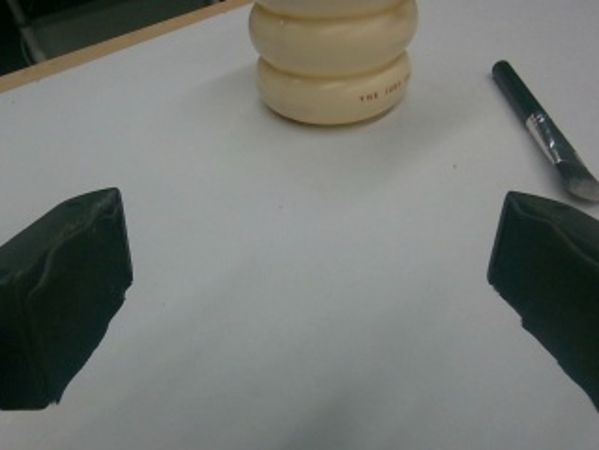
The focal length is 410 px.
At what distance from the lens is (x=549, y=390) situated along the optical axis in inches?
5.50

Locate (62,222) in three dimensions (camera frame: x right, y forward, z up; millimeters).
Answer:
(-43, 72, 1)

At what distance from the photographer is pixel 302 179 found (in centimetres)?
22.8

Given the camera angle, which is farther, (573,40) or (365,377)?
(573,40)

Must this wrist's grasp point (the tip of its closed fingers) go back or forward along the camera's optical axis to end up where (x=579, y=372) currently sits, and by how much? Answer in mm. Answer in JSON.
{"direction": "back", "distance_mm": 39}

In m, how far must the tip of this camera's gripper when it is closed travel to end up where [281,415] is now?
0.068

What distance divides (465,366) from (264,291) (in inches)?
3.23

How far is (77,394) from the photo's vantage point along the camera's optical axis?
14.4 cm

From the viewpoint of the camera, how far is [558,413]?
0.441 ft

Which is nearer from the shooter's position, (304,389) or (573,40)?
(304,389)

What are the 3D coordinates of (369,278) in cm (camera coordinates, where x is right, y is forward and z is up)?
(3.0, 17.7, -2.3)

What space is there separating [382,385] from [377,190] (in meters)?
0.107

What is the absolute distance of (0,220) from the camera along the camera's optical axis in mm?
214

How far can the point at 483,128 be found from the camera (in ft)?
0.840

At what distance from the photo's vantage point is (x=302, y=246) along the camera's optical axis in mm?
192

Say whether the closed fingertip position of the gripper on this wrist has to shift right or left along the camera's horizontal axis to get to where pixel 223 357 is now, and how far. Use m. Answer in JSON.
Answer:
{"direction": "left", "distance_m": 0.034}

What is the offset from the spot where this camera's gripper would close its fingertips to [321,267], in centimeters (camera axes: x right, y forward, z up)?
(0.4, 7.1, -1.7)

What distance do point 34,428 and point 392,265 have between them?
150 mm

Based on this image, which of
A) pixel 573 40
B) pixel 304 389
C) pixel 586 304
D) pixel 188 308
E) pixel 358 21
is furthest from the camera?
pixel 573 40

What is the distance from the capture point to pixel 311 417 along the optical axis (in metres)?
0.136

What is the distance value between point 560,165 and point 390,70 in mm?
106

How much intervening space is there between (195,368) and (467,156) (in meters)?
0.185

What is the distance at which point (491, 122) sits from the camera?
0.260m

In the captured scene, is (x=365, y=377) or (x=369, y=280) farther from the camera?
(x=369, y=280)

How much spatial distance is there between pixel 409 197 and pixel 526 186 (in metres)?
0.062

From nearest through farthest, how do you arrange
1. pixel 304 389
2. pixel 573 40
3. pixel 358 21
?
pixel 304 389 < pixel 358 21 < pixel 573 40

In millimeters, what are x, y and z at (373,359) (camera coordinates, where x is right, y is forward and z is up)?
(27, 151, -49)
